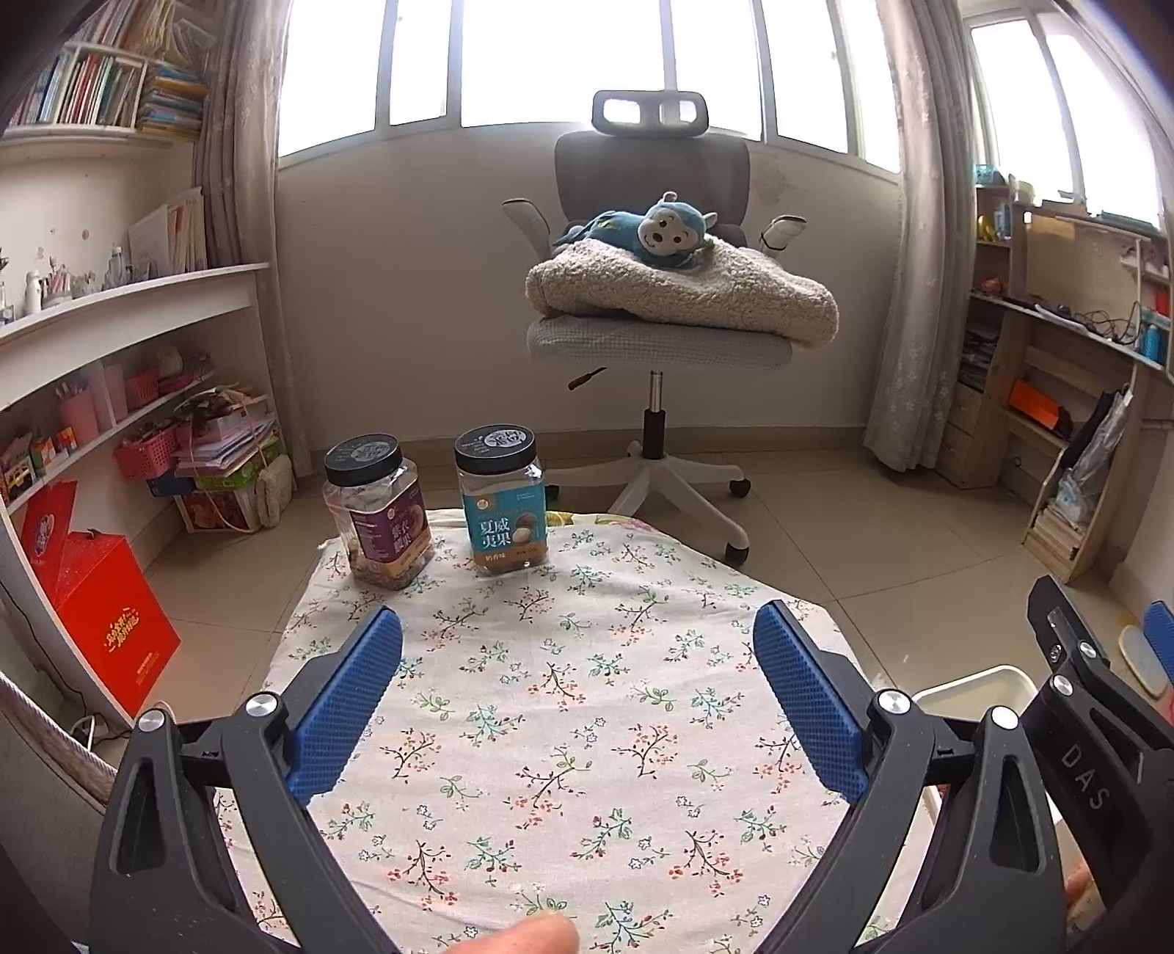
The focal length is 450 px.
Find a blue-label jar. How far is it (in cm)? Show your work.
Location: (503, 503)
Endpoints: (490, 425), (517, 569)
Size in pixels = √((517 − 490)² + (569 − 425)²) = 147 px
Actual size ≈ 17.6 cm
Distance from the camera = focal length × actual size / size in pixels = 450 × 17.6 / 147 = 53.9 cm
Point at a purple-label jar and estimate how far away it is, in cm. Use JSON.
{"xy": [378, 514], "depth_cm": 46.0}
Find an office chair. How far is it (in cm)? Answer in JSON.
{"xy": [660, 344], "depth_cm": 70.3}
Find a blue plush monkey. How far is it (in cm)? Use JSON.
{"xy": [646, 232], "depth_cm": 69.4}
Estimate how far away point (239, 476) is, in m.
0.989
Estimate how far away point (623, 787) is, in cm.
29.7
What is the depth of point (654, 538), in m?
0.610
